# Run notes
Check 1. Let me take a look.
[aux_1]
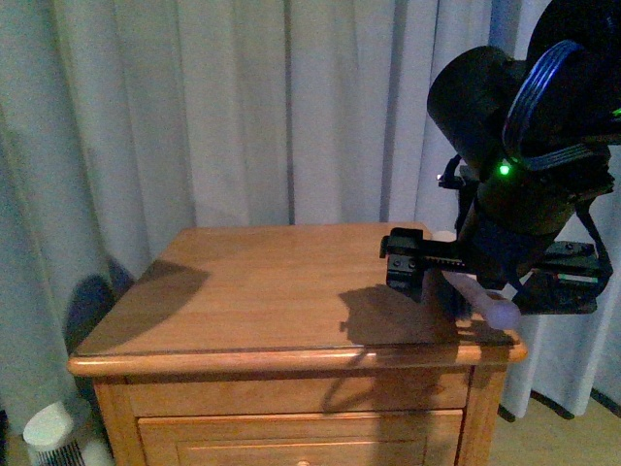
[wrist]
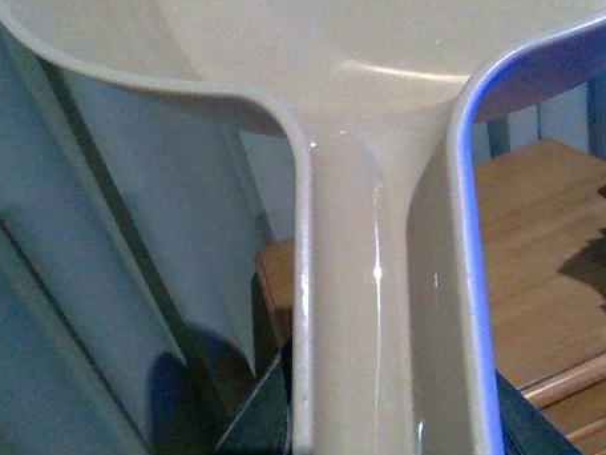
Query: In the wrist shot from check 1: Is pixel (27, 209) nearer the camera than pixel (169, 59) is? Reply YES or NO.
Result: NO
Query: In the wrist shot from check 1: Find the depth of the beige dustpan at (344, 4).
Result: About 18.2 cm from the camera.
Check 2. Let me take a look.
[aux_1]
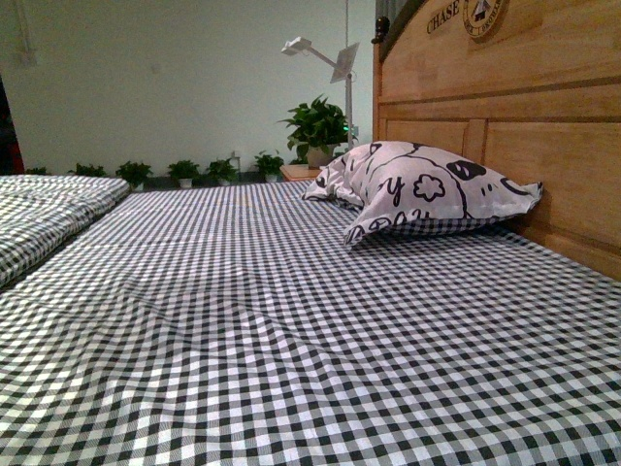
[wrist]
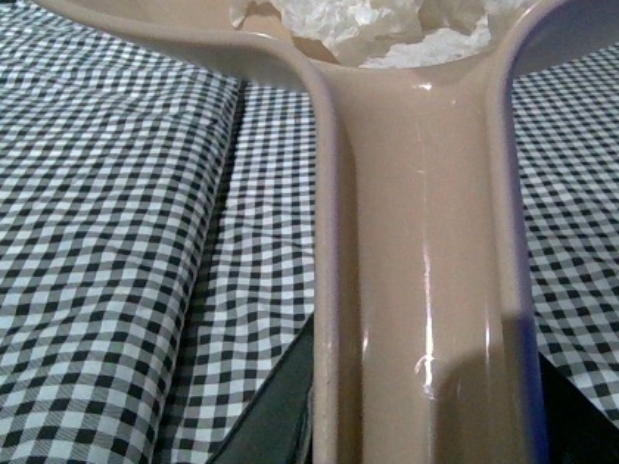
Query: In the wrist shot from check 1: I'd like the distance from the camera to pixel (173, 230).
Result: Around 69.7 cm.
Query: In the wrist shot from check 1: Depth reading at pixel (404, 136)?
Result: 10.2 cm from the camera.
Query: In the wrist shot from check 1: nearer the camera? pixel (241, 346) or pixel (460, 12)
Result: Pixel (460, 12).
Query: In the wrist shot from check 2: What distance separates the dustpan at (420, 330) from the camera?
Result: Depth: 8.2 cm.
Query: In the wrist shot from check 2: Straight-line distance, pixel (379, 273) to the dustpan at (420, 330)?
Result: Roughly 1.0 cm.
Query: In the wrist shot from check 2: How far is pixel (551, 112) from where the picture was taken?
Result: About 79.9 cm from the camera.
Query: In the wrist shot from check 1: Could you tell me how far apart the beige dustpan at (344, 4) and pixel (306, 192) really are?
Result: ~11.8 cm
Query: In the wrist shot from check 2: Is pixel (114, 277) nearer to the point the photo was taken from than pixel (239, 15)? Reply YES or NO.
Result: NO
